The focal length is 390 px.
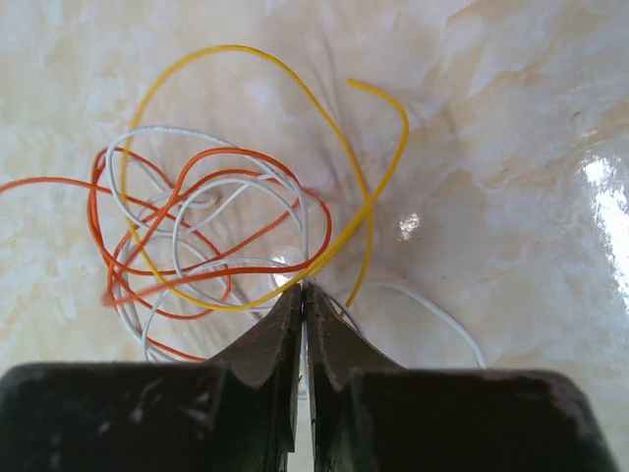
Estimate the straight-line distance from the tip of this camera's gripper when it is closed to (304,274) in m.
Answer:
0.017

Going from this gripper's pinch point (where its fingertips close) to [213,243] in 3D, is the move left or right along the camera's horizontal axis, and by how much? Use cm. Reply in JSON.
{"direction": "left", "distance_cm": 4.6}

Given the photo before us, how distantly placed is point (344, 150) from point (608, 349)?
117 mm

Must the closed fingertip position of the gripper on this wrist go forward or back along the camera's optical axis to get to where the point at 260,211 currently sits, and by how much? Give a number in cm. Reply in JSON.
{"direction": "forward", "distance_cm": 2.7}

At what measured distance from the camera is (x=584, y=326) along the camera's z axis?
0.424 feet

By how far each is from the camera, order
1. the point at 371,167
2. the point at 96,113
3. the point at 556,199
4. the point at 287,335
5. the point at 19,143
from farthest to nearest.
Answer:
1. the point at 19,143
2. the point at 96,113
3. the point at 371,167
4. the point at 556,199
5. the point at 287,335

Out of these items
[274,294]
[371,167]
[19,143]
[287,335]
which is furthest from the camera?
[19,143]

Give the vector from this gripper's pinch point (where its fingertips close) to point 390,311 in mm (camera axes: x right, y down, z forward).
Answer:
(35, 9, 7)

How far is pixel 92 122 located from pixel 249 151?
0.108 m

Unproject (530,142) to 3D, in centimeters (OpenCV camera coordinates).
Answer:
(7.3, -3.3, 13.0)

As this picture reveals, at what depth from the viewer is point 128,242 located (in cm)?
21.1

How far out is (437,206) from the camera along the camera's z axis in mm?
144

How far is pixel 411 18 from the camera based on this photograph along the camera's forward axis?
0.461 ft

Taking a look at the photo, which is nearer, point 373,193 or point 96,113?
point 373,193

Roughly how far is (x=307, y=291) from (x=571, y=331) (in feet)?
0.302

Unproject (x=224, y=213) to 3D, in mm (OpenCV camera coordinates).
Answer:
(-43, -12, 184)

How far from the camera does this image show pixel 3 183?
0.255 metres

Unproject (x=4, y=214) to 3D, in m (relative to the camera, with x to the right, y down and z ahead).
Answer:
(-0.210, -0.017, 0.258)

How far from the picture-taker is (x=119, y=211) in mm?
213

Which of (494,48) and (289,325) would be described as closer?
(289,325)

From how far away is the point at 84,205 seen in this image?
8.83 inches

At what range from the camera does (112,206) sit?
8.45 inches

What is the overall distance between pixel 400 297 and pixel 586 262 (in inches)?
2.53

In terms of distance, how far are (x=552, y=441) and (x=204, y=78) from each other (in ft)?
0.622

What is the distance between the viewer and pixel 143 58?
0.194 meters

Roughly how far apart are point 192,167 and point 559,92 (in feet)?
0.508

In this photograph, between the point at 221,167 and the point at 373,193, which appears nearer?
the point at 373,193
